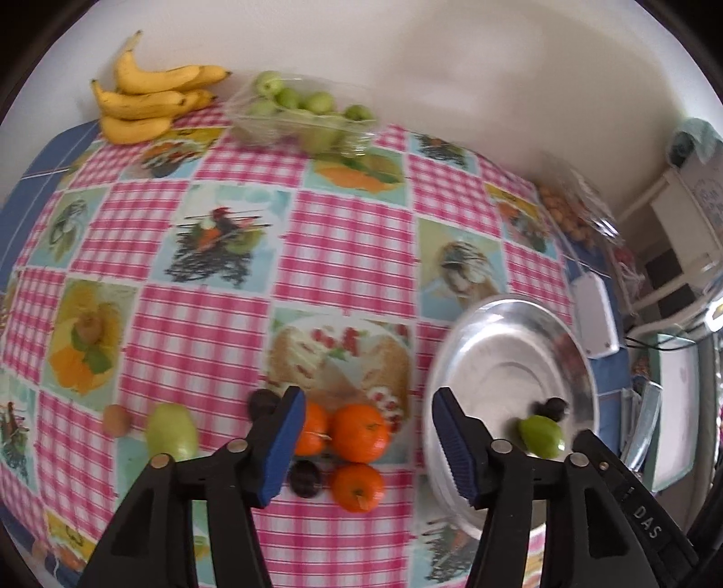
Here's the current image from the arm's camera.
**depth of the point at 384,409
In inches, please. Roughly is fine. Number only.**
8

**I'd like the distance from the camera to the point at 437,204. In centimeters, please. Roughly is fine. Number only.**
29

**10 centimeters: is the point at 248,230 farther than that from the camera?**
yes

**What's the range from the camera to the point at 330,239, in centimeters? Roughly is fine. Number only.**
24

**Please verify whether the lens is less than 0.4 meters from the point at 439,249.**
yes

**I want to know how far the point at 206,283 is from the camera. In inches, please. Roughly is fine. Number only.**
8

